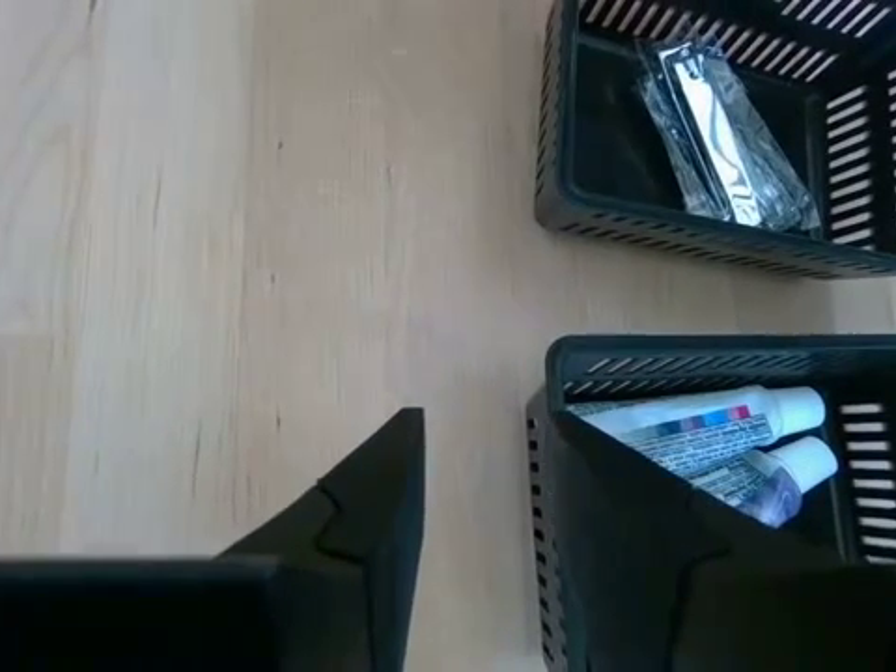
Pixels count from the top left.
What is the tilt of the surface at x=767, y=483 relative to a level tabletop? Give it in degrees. 17
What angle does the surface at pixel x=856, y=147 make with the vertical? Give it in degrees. 12
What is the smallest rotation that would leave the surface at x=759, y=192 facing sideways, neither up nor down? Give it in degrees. 87
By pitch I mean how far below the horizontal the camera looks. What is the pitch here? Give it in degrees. 72
